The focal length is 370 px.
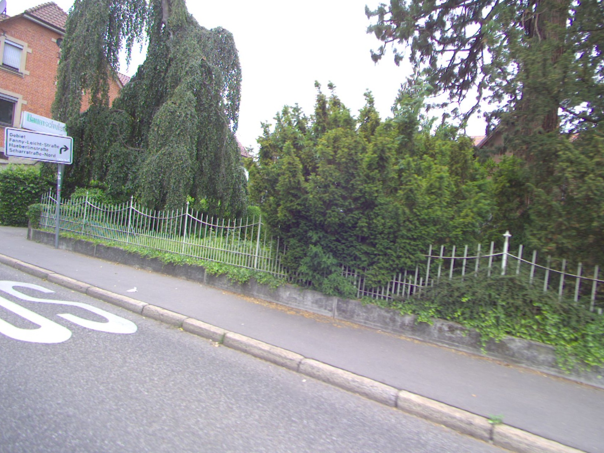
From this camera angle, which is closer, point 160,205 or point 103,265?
point 103,265

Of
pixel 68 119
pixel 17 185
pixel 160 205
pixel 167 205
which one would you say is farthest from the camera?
pixel 17 185

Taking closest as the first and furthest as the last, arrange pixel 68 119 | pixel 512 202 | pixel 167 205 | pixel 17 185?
pixel 512 202 < pixel 167 205 < pixel 68 119 < pixel 17 185

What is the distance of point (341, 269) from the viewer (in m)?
6.49

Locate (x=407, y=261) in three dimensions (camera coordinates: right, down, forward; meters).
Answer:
(1.62, 0.51, 5.60)

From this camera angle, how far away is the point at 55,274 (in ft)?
25.5

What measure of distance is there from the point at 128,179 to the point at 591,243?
14.9m

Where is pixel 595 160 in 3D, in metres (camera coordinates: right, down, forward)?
(3.63, -0.79, 4.40)

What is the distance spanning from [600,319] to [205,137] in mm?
13062

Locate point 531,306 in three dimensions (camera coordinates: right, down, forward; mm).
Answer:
(3031, 1011, 4703)

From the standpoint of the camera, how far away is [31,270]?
818cm

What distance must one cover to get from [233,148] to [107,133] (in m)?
5.02

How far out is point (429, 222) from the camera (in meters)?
5.38

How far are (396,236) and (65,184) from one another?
17.7 meters

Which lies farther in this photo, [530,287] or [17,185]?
[17,185]

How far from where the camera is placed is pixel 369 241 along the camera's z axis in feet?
19.6

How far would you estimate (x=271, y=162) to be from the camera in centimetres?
702

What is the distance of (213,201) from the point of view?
620 inches

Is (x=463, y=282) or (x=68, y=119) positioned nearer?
(x=463, y=282)

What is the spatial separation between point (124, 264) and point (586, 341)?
9611 mm

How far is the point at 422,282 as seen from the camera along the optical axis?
5.68 meters

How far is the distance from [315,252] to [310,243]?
1.14 ft

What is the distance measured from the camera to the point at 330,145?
598 centimetres
